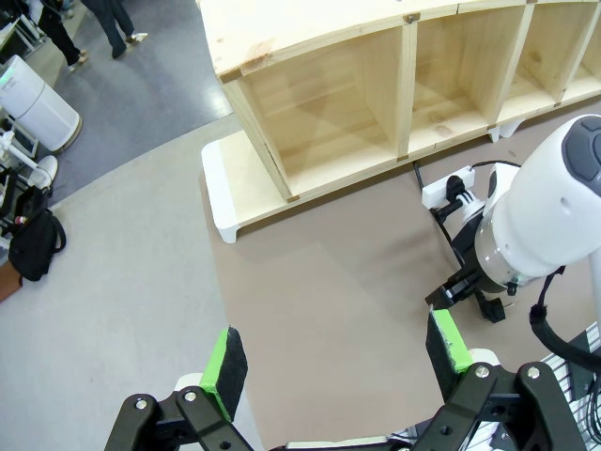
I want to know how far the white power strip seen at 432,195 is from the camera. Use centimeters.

About 36.8 centimeters from the camera.

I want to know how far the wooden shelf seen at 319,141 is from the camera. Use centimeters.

56.7 centimeters from the camera.

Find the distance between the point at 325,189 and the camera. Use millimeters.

548 millimeters or so.

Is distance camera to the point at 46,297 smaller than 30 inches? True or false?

False

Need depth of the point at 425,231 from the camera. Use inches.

Roughly 21.4 inches from the viewpoint.

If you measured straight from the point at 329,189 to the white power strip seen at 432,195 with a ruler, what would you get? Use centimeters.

Straight line: 21.1 centimeters.

